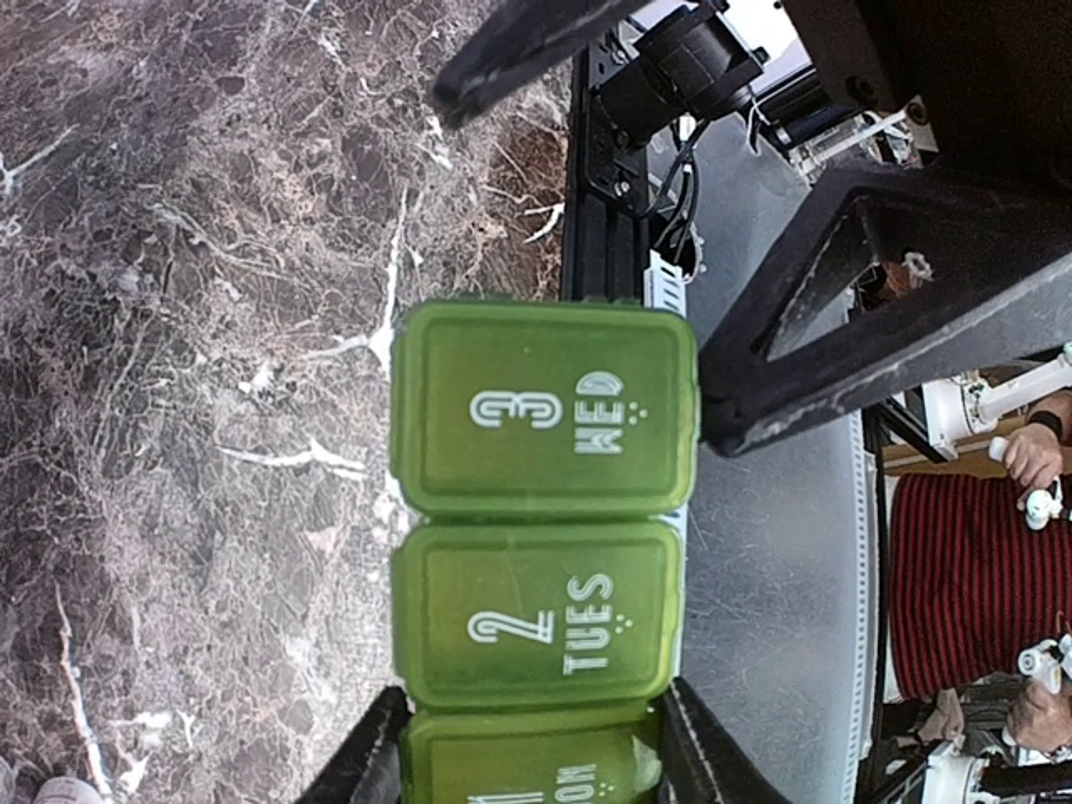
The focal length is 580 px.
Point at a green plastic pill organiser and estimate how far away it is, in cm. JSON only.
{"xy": [538, 411], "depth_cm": 7.4}
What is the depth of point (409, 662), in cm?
7.3
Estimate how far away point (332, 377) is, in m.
0.270
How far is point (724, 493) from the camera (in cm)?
43.2
